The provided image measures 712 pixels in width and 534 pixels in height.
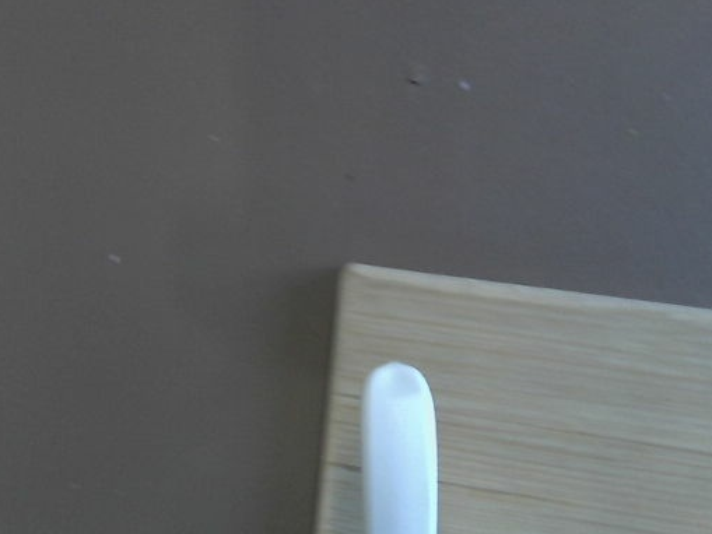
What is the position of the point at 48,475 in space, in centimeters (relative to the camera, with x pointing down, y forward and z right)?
(7.8, 24.2, -11.5)

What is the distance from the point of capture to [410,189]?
0.719 ft

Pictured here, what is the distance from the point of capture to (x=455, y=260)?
0.22m

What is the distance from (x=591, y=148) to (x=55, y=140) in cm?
18.7

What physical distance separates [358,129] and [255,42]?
0.05 meters

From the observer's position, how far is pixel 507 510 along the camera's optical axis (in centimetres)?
20.5

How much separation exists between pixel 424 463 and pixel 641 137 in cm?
13.1

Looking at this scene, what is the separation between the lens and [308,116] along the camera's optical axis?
221 millimetres

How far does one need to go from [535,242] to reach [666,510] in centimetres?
9.1

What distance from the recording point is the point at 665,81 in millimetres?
208

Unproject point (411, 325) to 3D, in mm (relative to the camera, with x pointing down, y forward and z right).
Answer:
(18, 205, 18)

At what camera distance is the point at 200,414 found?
0.23 m

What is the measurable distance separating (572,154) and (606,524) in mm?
117

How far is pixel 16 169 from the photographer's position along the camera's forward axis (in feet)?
0.77

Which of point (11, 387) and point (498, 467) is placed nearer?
point (498, 467)

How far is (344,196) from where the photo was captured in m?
0.22

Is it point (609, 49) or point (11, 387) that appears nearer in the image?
point (609, 49)

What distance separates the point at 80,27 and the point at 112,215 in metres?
0.07

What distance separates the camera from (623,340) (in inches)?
7.84

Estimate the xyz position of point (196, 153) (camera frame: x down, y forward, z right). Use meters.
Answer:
(-0.040, 0.226, -0.056)

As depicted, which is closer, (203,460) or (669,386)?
(669,386)
